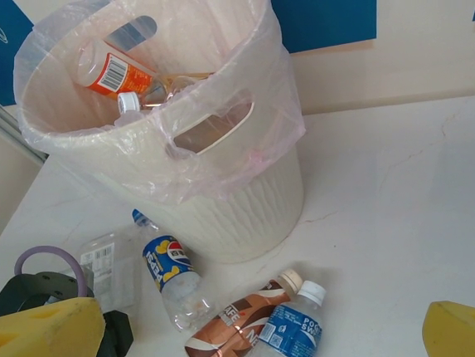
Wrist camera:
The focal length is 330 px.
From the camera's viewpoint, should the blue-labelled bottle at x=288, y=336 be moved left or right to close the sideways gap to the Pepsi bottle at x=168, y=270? Left
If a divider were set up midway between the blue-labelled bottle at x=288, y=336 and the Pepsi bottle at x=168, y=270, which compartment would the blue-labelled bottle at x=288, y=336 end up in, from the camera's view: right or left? Right
